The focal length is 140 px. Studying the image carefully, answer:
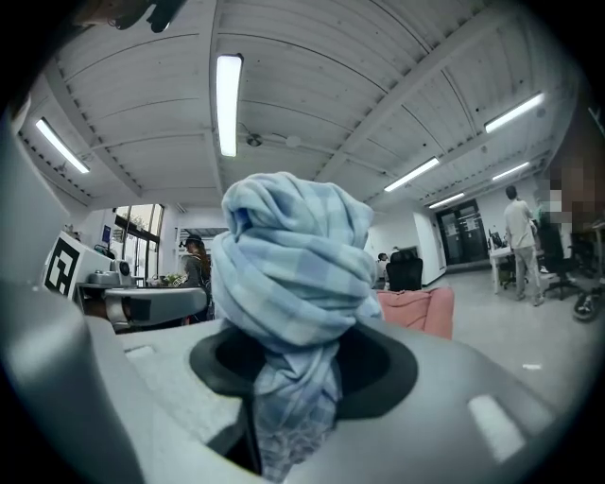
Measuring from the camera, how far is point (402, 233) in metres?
4.184

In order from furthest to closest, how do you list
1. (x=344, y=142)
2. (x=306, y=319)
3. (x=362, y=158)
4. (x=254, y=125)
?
1. (x=362, y=158)
2. (x=344, y=142)
3. (x=254, y=125)
4. (x=306, y=319)

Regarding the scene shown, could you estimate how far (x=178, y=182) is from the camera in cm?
230.7

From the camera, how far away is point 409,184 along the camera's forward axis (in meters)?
2.659

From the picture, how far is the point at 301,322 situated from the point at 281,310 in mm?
11

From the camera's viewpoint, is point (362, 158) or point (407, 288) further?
point (362, 158)

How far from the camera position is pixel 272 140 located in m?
1.861

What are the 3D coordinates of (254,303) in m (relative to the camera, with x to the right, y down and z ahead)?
(-0.022, 0.028, 0.061)

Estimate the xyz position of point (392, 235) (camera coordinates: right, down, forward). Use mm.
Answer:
(3147, -237, 4501)

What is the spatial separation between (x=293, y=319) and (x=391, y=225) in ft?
18.030

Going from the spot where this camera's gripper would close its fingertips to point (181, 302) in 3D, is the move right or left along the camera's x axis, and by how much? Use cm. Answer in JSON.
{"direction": "left", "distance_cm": 11.1}

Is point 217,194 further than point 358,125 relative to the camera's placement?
Yes

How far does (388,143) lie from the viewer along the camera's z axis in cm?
194.4

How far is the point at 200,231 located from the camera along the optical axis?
7.469 ft

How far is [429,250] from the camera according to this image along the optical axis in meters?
3.794

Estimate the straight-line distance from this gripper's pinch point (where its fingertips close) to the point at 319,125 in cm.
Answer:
232.7

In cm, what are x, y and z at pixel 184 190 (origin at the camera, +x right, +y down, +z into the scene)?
(-263.8, -117.0, 256.0)

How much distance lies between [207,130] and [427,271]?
6042mm

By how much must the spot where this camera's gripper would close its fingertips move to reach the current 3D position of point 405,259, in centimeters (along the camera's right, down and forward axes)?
(145.0, 18.5, 164.8)

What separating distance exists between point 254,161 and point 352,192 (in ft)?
8.555

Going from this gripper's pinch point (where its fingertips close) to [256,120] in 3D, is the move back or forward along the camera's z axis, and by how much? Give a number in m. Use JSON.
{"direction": "forward", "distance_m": 1.378}

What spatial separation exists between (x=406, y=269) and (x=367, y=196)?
287.9 centimetres

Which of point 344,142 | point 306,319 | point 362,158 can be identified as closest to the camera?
point 306,319

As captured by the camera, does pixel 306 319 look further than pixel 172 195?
No

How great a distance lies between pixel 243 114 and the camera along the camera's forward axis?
1364 mm

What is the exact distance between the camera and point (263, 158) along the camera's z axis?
2213mm

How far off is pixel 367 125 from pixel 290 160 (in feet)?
4.498
